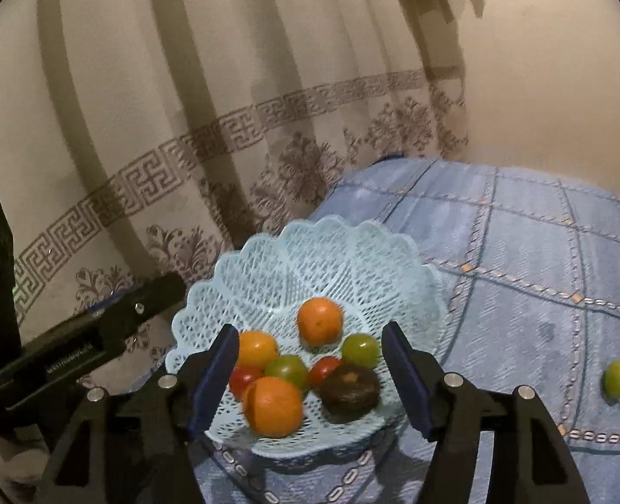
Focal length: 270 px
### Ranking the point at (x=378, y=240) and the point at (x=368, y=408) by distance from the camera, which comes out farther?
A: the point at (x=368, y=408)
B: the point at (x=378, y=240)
B

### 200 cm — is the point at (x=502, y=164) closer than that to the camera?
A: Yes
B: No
A

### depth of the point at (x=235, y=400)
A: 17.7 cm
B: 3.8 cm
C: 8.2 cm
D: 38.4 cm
A

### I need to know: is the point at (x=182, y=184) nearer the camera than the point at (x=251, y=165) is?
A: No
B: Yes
B

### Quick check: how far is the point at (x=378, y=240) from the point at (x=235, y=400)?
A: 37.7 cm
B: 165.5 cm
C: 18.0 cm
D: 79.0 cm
C

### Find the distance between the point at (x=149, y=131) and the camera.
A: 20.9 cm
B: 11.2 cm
A

